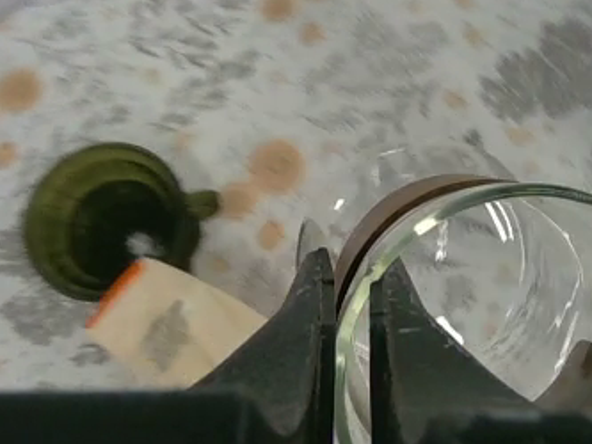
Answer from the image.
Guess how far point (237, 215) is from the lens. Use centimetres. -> 54.2 cm
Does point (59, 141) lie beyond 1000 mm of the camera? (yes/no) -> no
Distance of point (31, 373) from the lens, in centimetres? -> 52.5 cm
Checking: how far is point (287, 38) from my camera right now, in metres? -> 0.575 m
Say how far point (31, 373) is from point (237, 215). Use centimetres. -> 18.4 cm
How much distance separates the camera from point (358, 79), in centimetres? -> 56.2 cm
